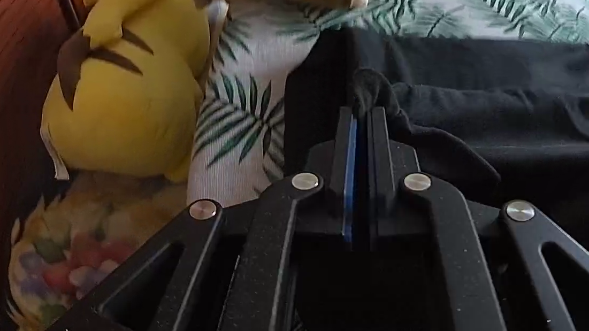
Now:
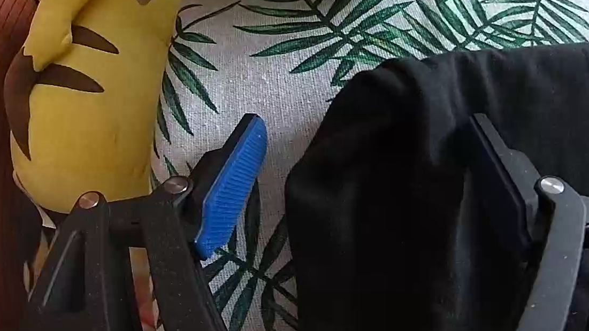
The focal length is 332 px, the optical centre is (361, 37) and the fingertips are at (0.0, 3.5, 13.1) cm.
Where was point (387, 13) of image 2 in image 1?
[345, 21]
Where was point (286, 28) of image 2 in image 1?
[292, 23]
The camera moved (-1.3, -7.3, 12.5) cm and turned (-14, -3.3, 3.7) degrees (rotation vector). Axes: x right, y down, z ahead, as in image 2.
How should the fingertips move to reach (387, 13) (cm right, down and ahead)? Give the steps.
In image 1: (345, 21)
Lens distortion: small
With the camera's turn undone = (345, 21) rotated by (14, 3.3, -3.7) degrees = (360, -62)
Shift in y = -62 - 13 = -75 px
Pixels from centre = -62 - 37 = -99 px
Depth = (focal length * move down - pixels from centre * move ahead) / shift = (332 * (-7.3) - (-99) * 12.5) / (-75) = (-2423.6 - (-1237.5)) / (-75) = -1186.1 / (-75) = 15.8 cm
Right of the camera = (x - centre x) * depth / focal length = (387 - 361) * 15.8 / 332 = 1.2 cm
Down from the camera = (y - centre y) * depth / focal length = (13 - 37) * 15.8 / 332 = -1.1 cm
Offset = (right, down, depth) - fingertips = (1.2, -1.1, 15.8) - (0.0, 3.5, 13.1) = (1.2, -4.6, 2.7) cm
Between the fingers? no
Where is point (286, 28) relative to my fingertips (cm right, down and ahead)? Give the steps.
In image 1: (292, 23)
Lens distortion: small
With the camera's turn undone = (292, 23) rotated by (14, 3.3, -3.7) degrees = (306, -56)
Shift in y = -56 - 28 = -84 px
Pixels from centre = -56 - 37 = -93 px
Depth = (focal length * move down - pixels from centre * move ahead) / shift = (332 * (-7.3) - (-93) * 12.5) / (-84) = (-2423.6 - (-1162.5)) / (-84) = -1261.1 / (-84) = 15.0 cm
Right of the camera = (x - centre x) * depth / focal length = (286 - 361) * 15.0 / 332 = -3.4 cm
Down from the camera = (y - centre y) * depth / focal length = (28 - 37) * 15.0 / 332 = -0.4 cm
Offset = (right, down, depth) - fingertips = (-3.4, -0.4, 15.0) - (0.0, 3.5, 13.1) = (-3.4, -3.9, 1.9) cm
Between the fingers? no
